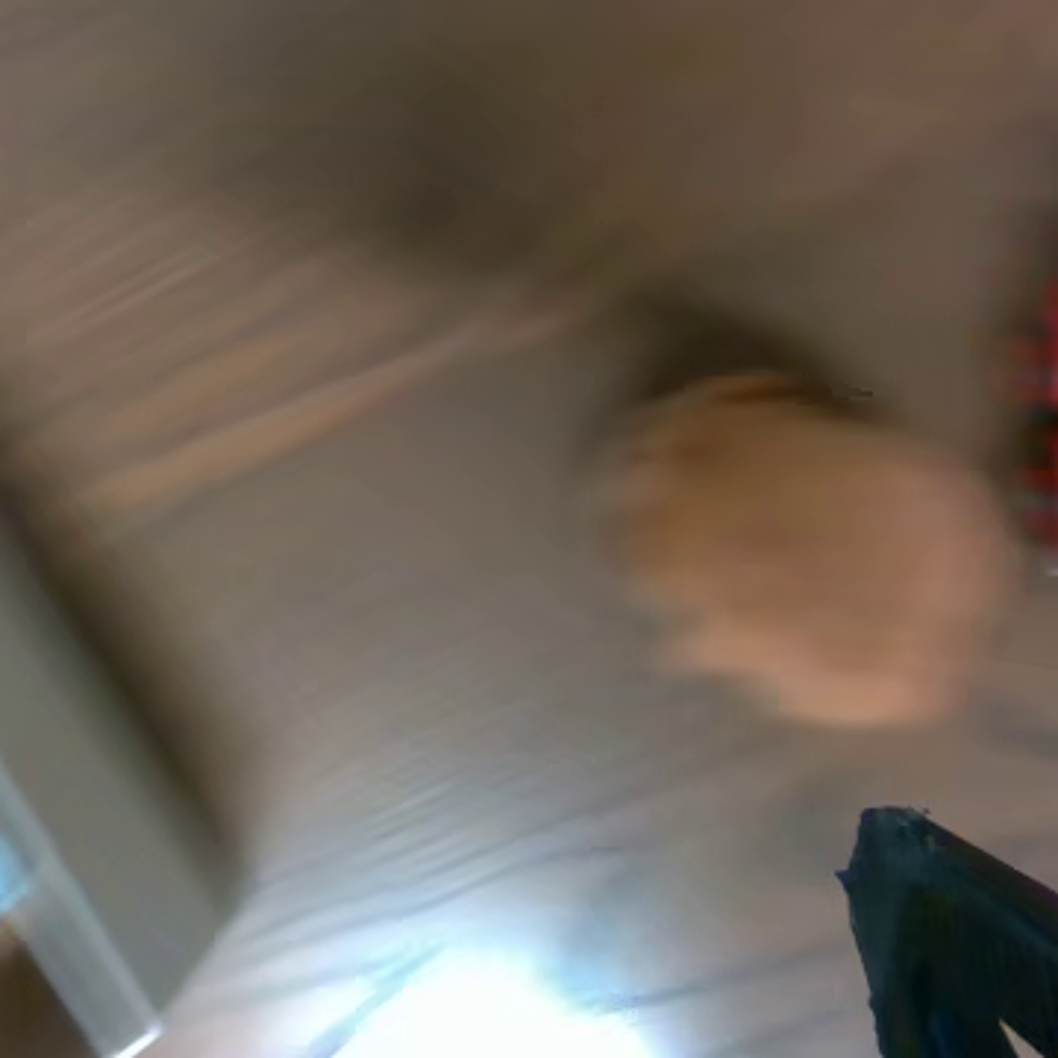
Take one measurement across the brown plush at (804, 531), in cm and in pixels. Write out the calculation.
Physical span ≈ 8.1 cm
Endpoints: (744, 677), (853, 417)
Span in pixels = √((853 − 744)² + (677 − 417)²) = 282 px
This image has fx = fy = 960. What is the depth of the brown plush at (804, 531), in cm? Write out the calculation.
Distance = focal length × physical span / span in pixels = 960 × 8.1 / 282 = 27.6 cm
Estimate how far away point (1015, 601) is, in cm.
32.2
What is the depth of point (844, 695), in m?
0.26
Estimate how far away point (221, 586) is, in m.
0.35
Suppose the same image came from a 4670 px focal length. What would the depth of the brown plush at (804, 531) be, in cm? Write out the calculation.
Distance = focal length × physical span / span in pixels = 4670 × 8.1 / 282 = 134.1 cm
